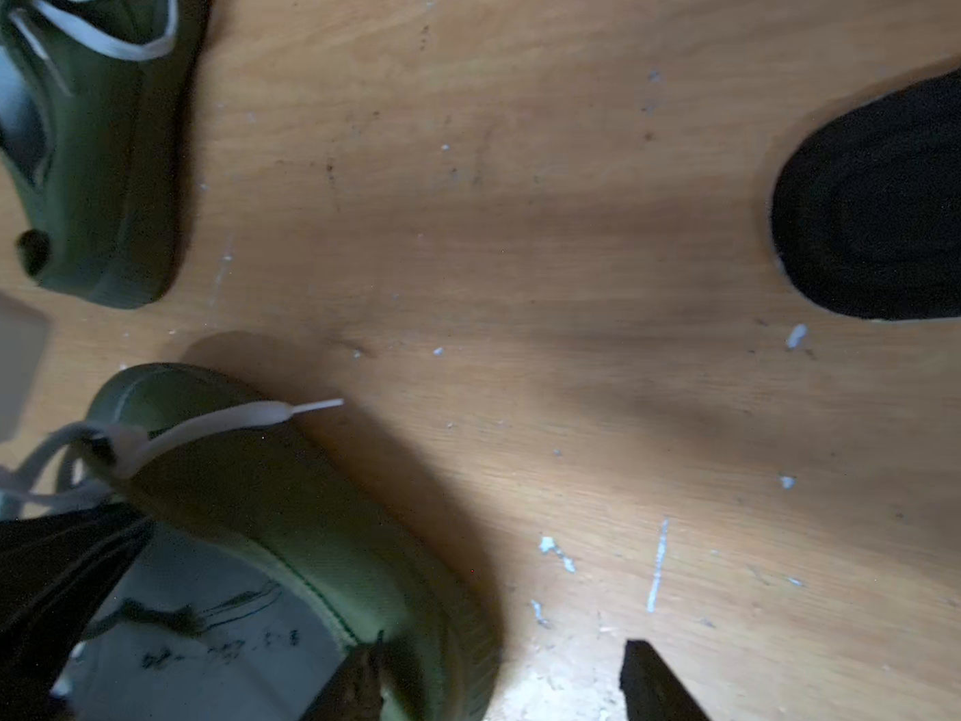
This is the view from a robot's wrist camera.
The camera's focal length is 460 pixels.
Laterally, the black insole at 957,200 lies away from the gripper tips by 13 centimeters right.
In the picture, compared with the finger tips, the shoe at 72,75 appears higher.
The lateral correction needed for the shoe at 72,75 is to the left.
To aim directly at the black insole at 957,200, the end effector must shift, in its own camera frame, up.
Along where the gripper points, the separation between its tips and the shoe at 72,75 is 22 centimeters.
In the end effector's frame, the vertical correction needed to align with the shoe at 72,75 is 13 centimeters up.
